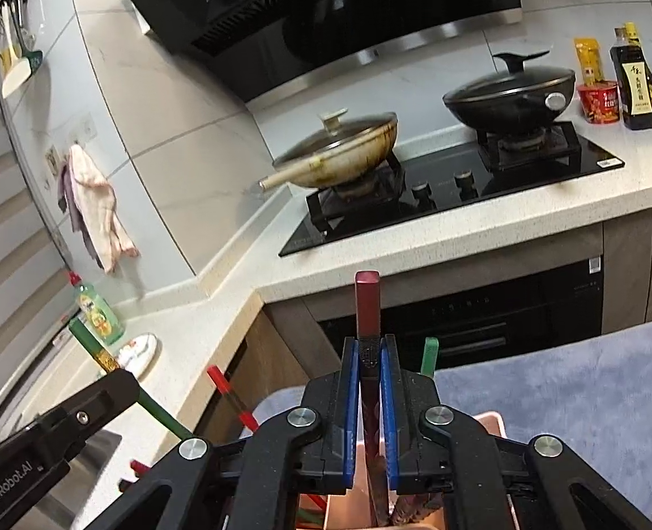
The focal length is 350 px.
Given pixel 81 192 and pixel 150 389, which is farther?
pixel 81 192

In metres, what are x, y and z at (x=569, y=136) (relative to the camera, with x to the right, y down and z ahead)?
(0.517, -0.281, 0.588)

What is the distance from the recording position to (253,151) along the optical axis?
1079 millimetres

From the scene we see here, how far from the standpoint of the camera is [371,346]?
0.360ft

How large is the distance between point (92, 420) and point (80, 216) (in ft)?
2.53

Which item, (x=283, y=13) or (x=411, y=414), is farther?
(x=283, y=13)

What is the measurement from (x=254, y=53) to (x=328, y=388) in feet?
3.32

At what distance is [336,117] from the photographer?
68.7cm

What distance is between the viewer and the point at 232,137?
98.6 centimetres

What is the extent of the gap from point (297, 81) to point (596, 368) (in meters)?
1.02

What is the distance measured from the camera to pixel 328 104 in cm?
103.3

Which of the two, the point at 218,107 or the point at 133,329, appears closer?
the point at 133,329

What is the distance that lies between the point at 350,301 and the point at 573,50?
0.99 metres

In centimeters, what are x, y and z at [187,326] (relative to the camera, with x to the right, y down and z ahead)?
(-29.3, 12.8, 68.9)

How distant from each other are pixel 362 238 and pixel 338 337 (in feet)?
0.74

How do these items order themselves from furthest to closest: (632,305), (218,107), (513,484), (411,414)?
(218,107)
(632,305)
(411,414)
(513,484)

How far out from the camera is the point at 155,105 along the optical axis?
2.324 feet

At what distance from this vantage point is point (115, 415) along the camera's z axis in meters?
0.13

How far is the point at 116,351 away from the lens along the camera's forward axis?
70.6 cm

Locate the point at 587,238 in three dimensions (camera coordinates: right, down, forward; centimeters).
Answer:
(44.6, -4.6, 48.0)

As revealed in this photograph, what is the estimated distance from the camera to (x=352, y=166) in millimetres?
720

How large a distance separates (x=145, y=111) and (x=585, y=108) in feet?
3.70

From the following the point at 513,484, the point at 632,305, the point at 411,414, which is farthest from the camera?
the point at 632,305
